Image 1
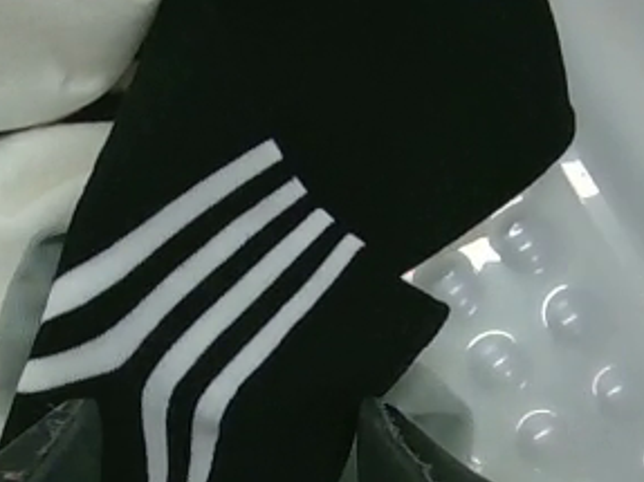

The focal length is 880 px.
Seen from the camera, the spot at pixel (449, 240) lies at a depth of 16.6 cm.
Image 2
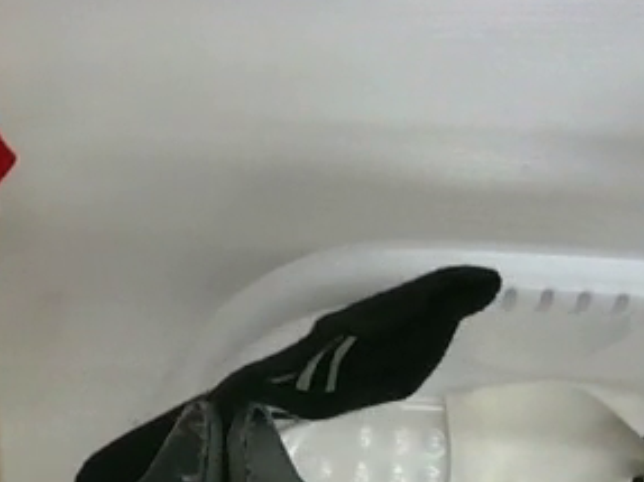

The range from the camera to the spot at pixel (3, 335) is 45.1 cm.
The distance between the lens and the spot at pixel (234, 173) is 46.6 cm.
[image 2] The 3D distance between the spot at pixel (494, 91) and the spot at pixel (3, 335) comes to 28.8 cm.
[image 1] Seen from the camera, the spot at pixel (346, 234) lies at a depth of 15.8 cm.
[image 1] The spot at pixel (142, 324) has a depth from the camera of 15.2 cm.
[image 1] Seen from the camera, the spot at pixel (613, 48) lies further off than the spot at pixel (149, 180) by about 2.8 cm.
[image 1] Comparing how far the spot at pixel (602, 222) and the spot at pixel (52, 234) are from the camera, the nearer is the spot at pixel (52, 234).
